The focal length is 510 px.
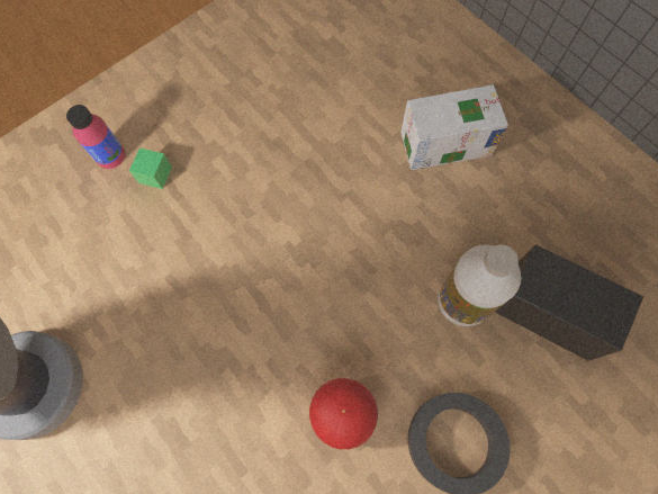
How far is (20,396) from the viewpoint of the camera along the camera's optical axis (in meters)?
0.565

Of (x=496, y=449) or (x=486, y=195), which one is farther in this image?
(x=486, y=195)

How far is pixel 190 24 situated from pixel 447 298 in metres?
0.612

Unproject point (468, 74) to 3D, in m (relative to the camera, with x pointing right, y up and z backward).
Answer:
(0.212, 0.262, -0.800)

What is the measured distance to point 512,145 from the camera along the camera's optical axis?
75.5cm

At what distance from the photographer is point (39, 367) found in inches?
23.65

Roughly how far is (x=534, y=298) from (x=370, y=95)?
389 mm

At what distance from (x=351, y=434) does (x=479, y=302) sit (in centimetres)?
19.9

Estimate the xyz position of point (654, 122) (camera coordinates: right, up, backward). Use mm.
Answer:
(428, 165, -705)

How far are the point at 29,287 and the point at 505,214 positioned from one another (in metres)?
0.665

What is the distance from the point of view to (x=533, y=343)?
656 mm

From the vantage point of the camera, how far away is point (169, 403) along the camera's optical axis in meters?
0.636

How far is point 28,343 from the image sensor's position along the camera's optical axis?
630 millimetres

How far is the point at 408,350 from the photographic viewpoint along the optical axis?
0.655 metres

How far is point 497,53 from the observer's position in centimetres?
81.2
